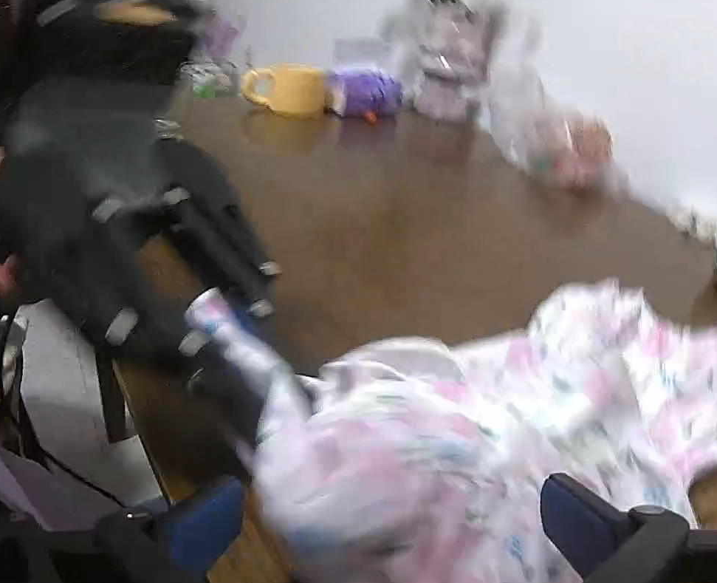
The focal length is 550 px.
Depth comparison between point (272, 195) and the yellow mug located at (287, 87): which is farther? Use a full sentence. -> Of the two, point (272, 195) and the yellow mug located at (287, 87), the farther is the yellow mug located at (287, 87).
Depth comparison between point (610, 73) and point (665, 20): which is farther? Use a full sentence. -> Of the two, point (610, 73) and point (665, 20), the farther is point (610, 73).
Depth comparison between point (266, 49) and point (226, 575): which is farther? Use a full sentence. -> Of the two, point (266, 49) and point (226, 575), the farther is point (266, 49).
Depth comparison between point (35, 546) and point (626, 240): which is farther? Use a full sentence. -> Of the two, point (35, 546) and point (626, 240), the farther is point (626, 240).
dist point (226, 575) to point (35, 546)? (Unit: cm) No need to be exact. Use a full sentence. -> The actual distance between point (226, 575) and point (35, 546) is close to 12 cm.
